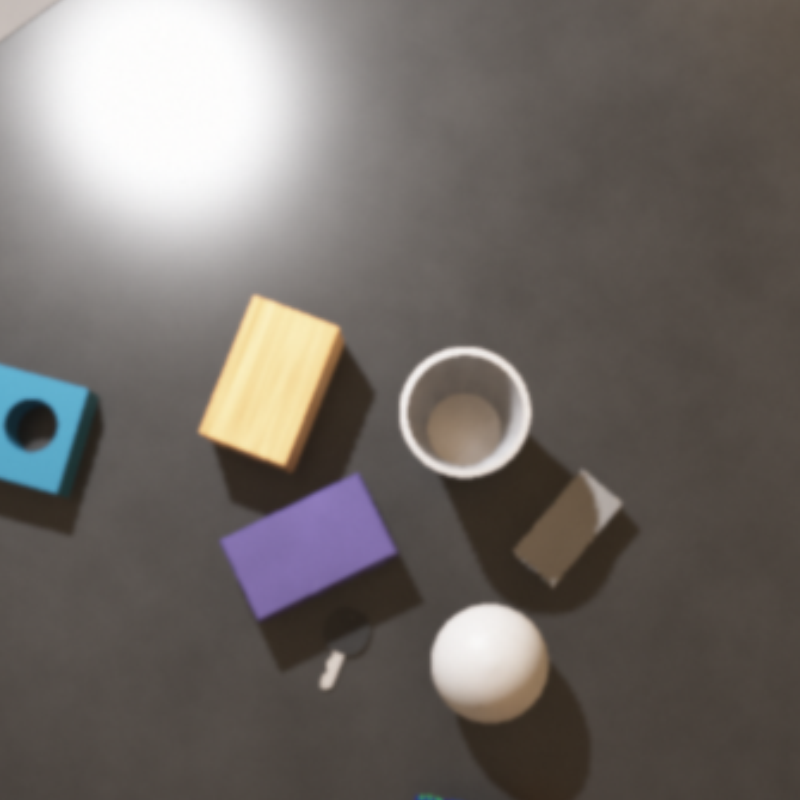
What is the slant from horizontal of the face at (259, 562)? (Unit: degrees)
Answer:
0°
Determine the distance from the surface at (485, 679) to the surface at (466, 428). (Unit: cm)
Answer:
16.0 centimetres
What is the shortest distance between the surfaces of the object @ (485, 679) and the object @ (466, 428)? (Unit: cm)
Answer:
7.6 centimetres
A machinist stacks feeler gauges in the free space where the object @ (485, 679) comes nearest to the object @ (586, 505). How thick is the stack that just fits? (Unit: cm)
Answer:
2.7 centimetres
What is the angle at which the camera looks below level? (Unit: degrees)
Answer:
82°
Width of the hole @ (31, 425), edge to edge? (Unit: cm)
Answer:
3.2 centimetres
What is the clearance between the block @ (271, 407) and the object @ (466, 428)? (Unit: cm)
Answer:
5.6 centimetres
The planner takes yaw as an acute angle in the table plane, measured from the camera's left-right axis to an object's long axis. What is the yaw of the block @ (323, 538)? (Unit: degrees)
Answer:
26°
